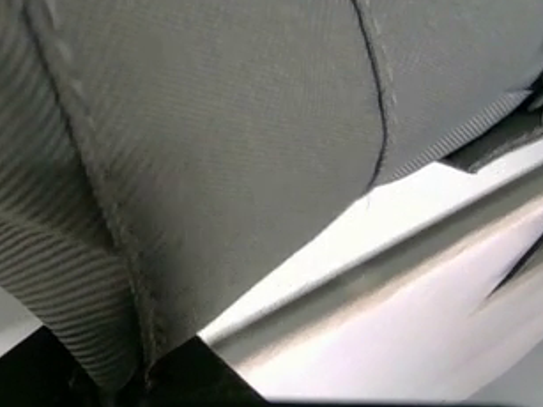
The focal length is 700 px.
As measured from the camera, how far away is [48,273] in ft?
0.325

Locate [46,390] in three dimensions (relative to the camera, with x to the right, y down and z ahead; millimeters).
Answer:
(-27, 22, 80)

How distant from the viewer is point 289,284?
237mm

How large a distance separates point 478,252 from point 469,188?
0.064 meters

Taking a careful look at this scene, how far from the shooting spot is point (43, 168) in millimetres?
94

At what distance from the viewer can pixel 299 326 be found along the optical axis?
272 millimetres

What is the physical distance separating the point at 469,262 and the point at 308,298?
11.6 centimetres

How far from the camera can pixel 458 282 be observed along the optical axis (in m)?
0.366

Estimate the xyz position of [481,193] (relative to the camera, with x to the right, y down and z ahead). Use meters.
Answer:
(0.085, -0.004, 0.304)

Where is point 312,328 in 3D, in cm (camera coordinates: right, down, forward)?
(1.5, 4.9, 27.7)

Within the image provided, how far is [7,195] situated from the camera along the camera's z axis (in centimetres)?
9.4

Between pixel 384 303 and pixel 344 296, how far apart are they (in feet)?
0.093

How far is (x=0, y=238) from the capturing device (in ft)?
0.316

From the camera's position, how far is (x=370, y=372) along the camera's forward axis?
39.7 cm

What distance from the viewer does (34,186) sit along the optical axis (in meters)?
0.095
